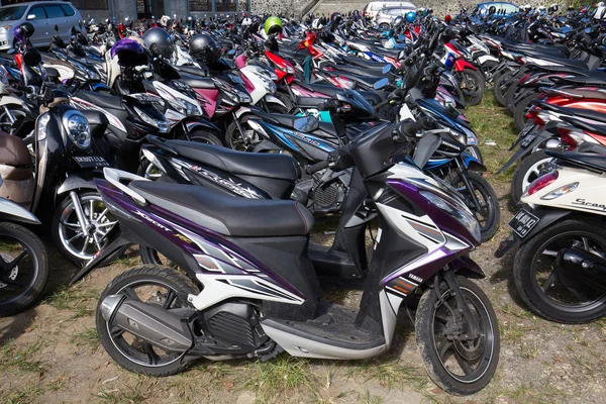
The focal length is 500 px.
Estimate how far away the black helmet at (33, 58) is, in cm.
482.4
